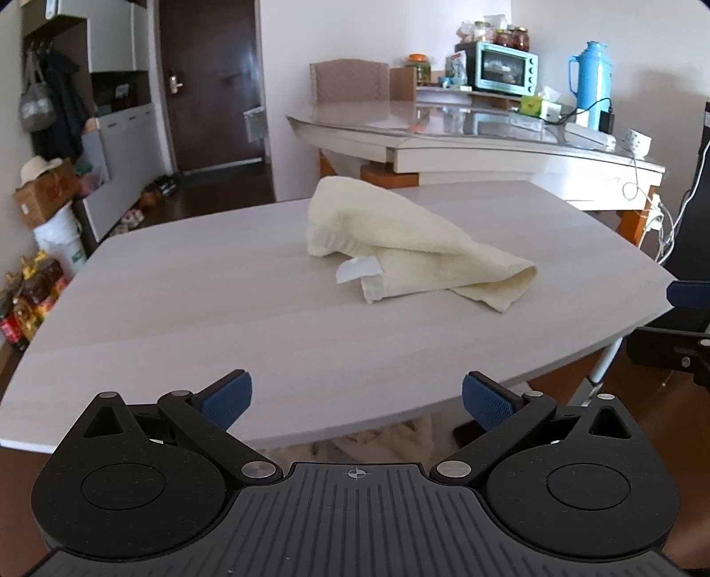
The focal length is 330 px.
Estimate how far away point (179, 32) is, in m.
2.205
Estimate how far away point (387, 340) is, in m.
0.248
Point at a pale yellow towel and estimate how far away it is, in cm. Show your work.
Position in the image: (400, 240)
Edges: (308, 210), (506, 310)
Size in pixels = √((506 - 308)² + (310 - 210)²) = 222 px
Real size ≈ 20.5 cm
Depth = focal length × real size / size in pixels = 330 × 20.5 / 222 = 30.5 cm
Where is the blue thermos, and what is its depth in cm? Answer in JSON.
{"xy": [593, 78], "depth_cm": 70.9}
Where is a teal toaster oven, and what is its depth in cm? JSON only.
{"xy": [506, 73], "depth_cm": 151.3}
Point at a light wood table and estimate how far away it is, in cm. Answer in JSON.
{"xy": [222, 311], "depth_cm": 28.1}
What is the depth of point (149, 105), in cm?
237.0
